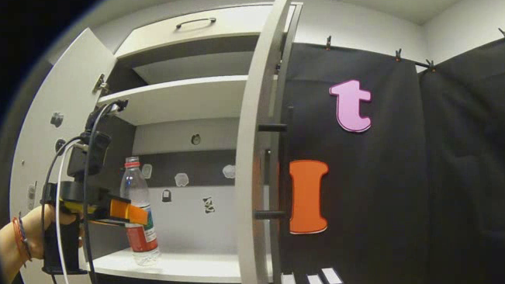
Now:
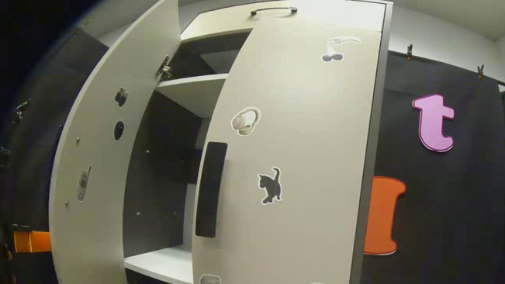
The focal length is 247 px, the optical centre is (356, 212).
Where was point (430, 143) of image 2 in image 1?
[347, 125]
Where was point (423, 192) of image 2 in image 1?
[346, 171]
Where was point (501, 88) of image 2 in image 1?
[419, 68]
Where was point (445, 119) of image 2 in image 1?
[362, 101]
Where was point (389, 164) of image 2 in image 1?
[310, 148]
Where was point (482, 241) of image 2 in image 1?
[409, 211]
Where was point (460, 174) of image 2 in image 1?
[380, 151]
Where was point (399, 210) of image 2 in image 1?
[324, 190]
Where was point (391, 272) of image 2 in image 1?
[322, 248]
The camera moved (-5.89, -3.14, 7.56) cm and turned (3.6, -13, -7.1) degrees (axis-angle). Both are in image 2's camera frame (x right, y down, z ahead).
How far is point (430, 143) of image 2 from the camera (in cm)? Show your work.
Match in image 1: (347, 125)
Lens distortion: too large to triangulate
Depth ≈ 94.9 cm
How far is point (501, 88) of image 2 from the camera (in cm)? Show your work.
Match in image 1: (419, 68)
Lens distortion: too large to triangulate
Depth ≈ 101.5 cm
